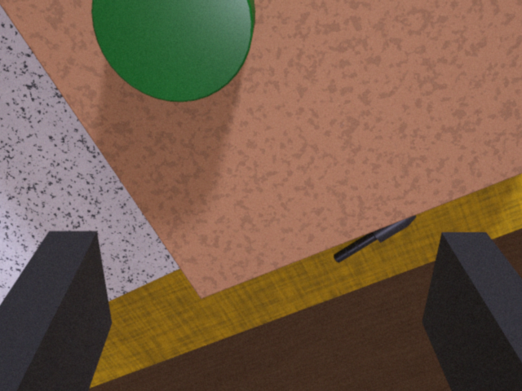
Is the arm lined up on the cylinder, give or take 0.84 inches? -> No.
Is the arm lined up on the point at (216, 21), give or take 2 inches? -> Yes.
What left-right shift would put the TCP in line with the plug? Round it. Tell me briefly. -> Should be 3 inches to the right.
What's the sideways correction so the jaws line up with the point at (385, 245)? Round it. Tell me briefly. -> Something like 3 inches to the right.
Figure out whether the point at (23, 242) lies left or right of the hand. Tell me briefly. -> For the point at (23, 242), it's left.
